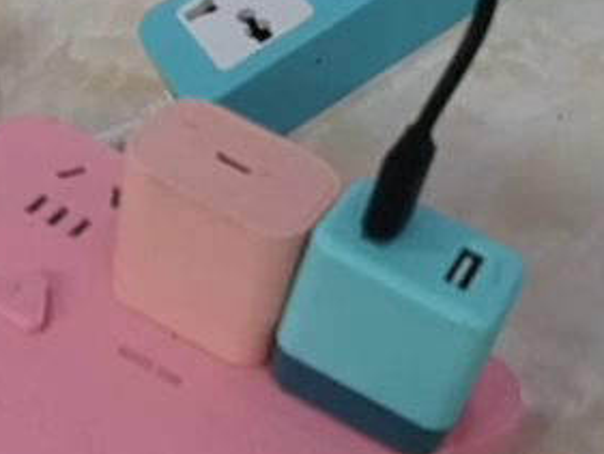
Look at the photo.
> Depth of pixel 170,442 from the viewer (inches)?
8.6 in
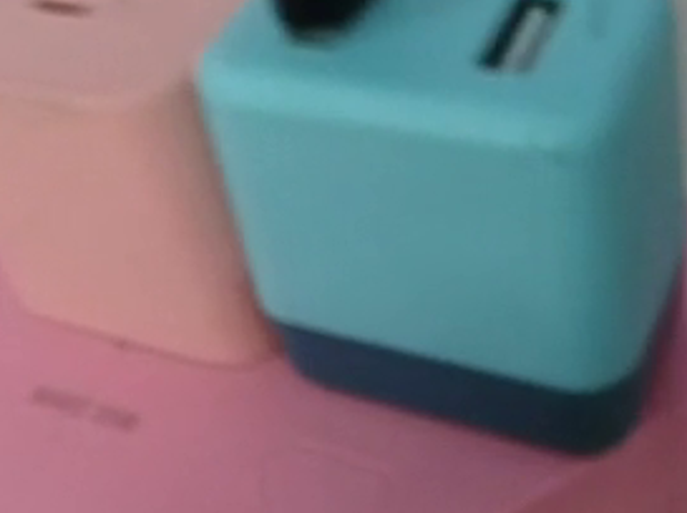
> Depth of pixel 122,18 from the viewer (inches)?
5.0 in
